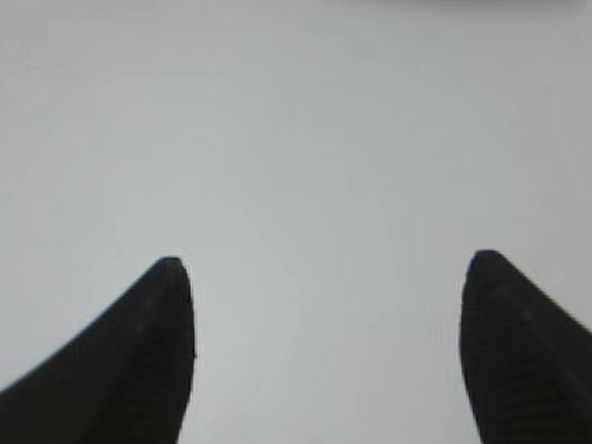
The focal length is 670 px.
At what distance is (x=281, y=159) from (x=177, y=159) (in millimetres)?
64

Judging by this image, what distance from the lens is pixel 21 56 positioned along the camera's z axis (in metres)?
0.47

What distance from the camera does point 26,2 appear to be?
1.668 feet

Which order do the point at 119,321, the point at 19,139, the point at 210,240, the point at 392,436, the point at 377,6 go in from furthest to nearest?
1. the point at 377,6
2. the point at 19,139
3. the point at 210,240
4. the point at 392,436
5. the point at 119,321

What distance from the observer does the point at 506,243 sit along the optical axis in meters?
0.37

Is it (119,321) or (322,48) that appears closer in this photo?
(119,321)

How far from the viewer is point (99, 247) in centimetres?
38.5

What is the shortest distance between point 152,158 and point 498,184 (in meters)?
0.21

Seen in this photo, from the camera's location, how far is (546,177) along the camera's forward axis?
1.281ft

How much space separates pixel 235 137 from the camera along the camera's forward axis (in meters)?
0.42

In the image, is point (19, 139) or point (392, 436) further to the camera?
point (19, 139)

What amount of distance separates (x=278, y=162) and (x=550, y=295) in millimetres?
172

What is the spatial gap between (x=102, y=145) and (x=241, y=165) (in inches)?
3.54

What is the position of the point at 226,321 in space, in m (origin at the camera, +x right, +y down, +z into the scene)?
(-0.035, 0.051, 0.355)

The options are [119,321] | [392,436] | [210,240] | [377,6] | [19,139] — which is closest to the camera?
[119,321]

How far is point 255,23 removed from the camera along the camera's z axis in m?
0.48

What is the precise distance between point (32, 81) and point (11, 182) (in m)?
0.09

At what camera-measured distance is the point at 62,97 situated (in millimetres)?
451

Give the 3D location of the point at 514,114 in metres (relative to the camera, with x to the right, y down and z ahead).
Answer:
(0.139, -0.068, 0.419)

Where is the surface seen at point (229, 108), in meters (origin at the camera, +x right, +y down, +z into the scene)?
(-0.043, -0.074, 0.437)

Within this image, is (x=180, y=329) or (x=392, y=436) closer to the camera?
(x=180, y=329)

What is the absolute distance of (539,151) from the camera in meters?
0.40

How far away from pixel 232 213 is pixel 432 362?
0.14 meters
